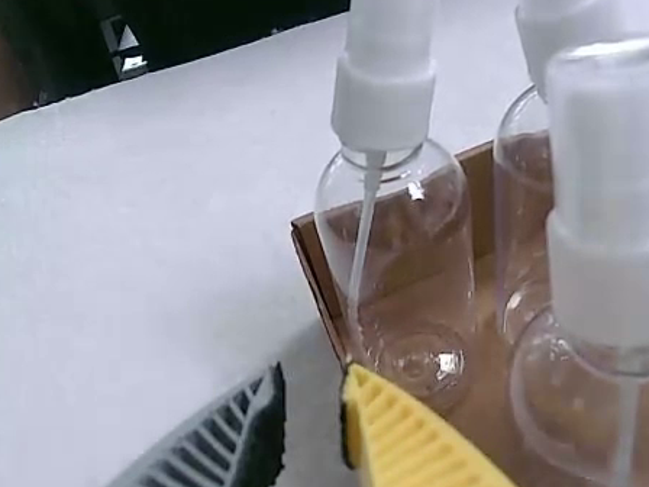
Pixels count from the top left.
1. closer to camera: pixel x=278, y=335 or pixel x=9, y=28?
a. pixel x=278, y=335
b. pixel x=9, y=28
a. pixel x=278, y=335
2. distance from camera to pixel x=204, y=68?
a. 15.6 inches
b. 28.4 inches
a. 15.6 inches
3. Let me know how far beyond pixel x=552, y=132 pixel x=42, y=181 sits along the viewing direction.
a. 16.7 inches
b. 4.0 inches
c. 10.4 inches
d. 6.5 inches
c. 10.4 inches
